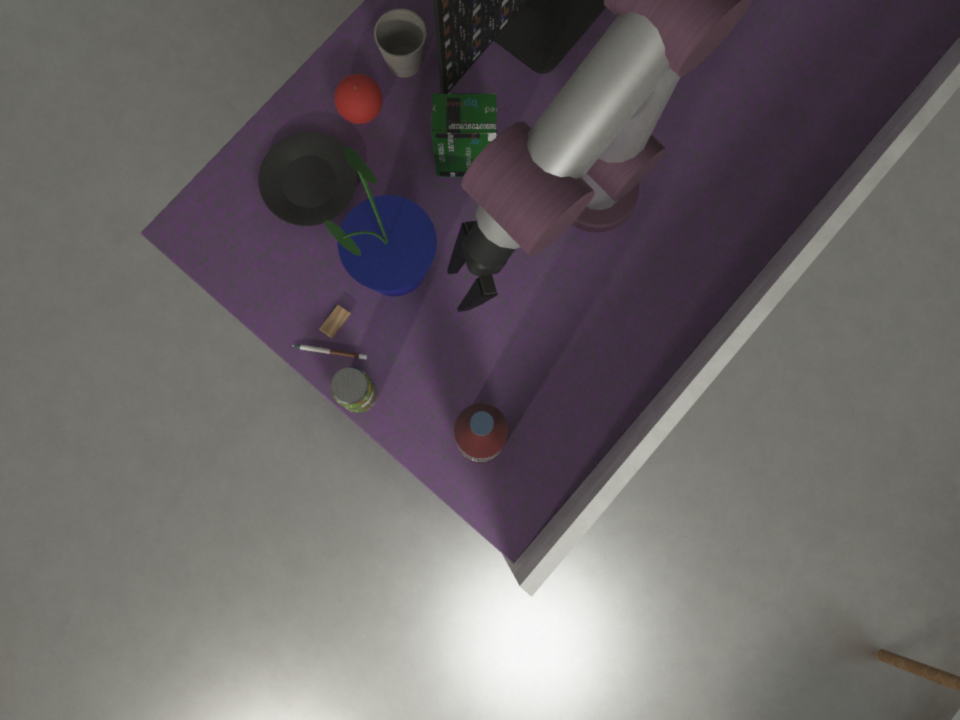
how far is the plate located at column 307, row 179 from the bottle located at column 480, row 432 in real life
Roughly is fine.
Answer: 0.6 metres
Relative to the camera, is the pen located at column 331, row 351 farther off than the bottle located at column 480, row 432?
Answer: yes
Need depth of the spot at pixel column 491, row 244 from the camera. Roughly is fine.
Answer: 1.1 metres
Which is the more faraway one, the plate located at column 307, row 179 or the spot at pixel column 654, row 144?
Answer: the plate located at column 307, row 179
